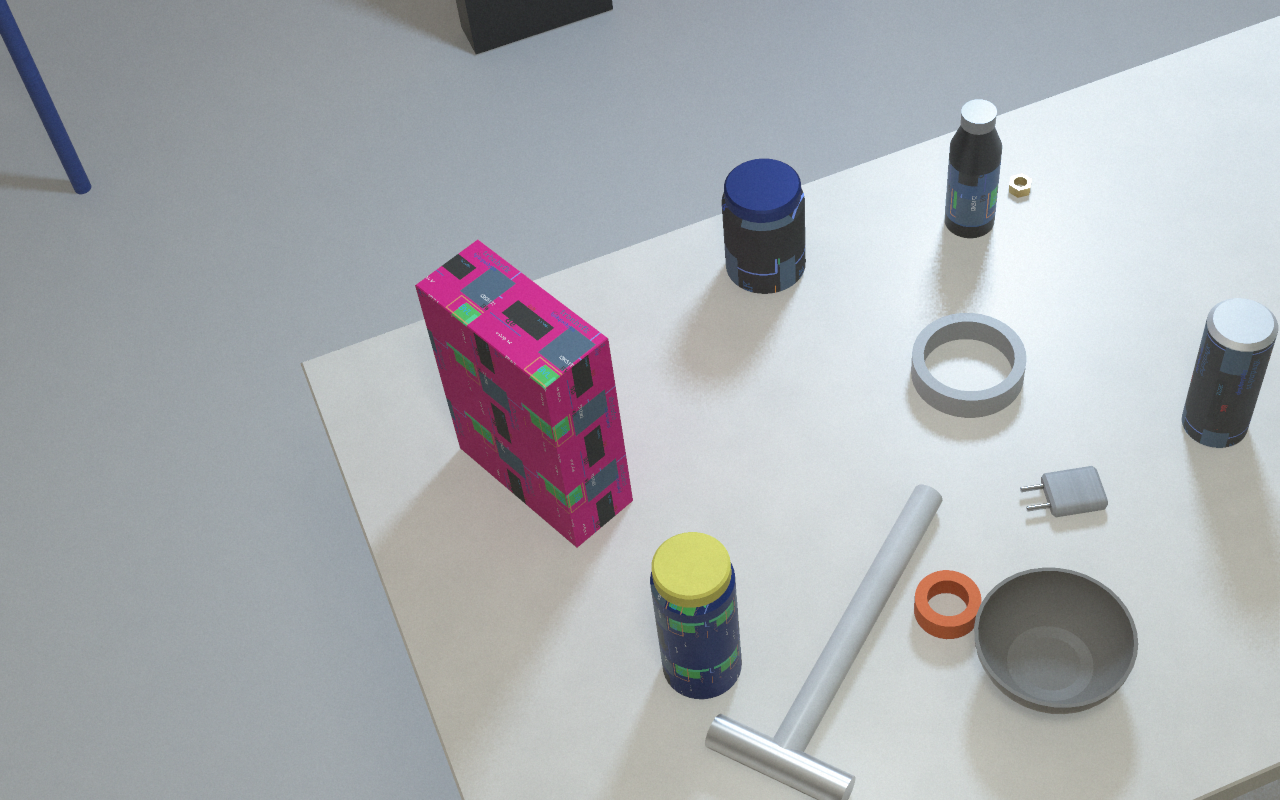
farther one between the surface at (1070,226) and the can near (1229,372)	the surface at (1070,226)
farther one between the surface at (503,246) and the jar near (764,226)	the surface at (503,246)
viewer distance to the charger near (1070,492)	4.7 feet
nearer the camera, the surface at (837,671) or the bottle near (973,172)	the surface at (837,671)
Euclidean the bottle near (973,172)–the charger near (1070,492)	1.0 feet
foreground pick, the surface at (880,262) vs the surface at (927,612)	the surface at (927,612)
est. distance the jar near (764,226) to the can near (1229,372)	1.3 feet
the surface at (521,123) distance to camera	9.6 feet
